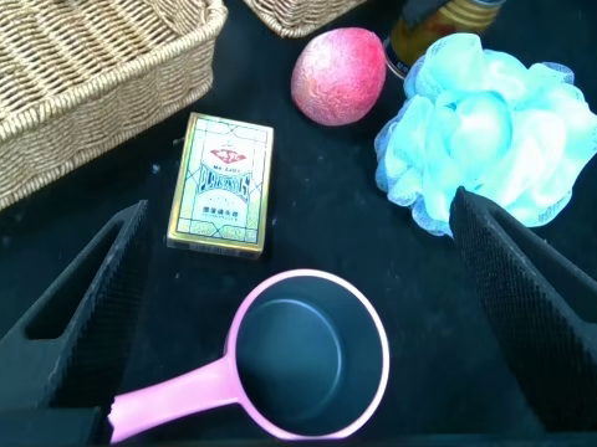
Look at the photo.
For this image, determine the depth of pixel (x=179, y=186).
1. 15.0 cm
2. 43.0 cm
3. 25.4 cm
3.
For this image, determine the depth of the card box located at (x=222, y=184).
1. 52.8 cm
2. 212.5 cm
3. 26.3 cm
4. 105.9 cm
3.
For this image, determine the depth of pixel (x=269, y=411).
1. 15.5 cm
2. 23.9 cm
2.
